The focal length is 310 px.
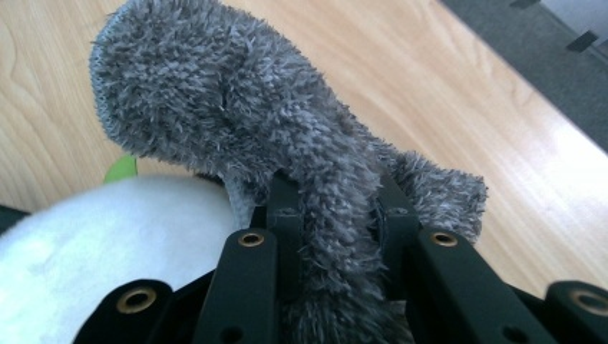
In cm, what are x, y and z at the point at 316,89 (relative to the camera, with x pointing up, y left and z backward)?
(2.4, -0.4, -9.3)

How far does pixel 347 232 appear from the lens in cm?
7.8

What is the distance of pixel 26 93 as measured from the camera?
24.5 centimetres

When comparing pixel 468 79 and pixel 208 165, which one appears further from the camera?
pixel 468 79

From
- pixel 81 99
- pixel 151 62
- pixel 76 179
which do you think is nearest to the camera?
pixel 151 62

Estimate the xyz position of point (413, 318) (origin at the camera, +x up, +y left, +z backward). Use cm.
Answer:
(-3.4, -2.5, -7.2)

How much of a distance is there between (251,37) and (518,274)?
22.2 centimetres

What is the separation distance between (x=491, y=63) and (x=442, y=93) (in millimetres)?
58

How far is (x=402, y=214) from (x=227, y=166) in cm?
5.7

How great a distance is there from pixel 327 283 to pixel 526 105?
0.866 feet

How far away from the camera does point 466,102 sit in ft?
0.831

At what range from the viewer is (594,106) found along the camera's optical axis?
3.328ft

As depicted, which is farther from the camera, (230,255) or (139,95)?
(139,95)

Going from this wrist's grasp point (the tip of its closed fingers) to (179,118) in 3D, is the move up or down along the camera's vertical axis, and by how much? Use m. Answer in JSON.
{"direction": "up", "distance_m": 0.023}

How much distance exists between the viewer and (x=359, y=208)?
0.266ft

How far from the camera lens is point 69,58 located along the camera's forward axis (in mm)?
259

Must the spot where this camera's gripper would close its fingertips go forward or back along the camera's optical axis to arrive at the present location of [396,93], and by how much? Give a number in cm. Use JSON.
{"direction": "forward", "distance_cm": 14.2}

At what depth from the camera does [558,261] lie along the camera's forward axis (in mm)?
209

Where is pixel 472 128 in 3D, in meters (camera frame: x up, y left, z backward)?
(0.034, -0.133, -0.245)

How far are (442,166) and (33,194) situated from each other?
29.3cm

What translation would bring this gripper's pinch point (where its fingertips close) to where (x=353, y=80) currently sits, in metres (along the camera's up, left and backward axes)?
(0.082, -0.033, -0.146)

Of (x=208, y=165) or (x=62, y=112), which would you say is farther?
(x=62, y=112)

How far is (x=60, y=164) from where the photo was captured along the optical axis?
0.736 ft

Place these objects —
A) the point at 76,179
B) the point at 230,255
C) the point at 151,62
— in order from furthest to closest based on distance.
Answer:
the point at 76,179 → the point at 151,62 → the point at 230,255

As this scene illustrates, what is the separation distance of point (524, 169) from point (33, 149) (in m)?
0.365

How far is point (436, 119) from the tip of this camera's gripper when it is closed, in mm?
172

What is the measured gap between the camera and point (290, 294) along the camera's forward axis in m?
0.077
